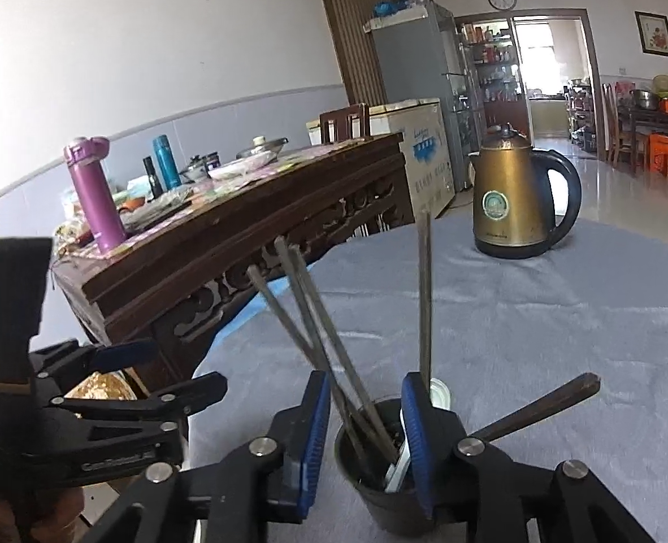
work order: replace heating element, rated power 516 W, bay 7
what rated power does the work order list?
the work order lists a rated power of 516 W.
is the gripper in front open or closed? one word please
open
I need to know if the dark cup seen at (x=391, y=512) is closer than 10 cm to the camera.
no
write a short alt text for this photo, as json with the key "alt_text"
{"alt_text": "a black gripper reaching over a cup of utensils on a cloth-covered table in a home"}
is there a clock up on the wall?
yes, near the top edge
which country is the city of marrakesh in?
morocco
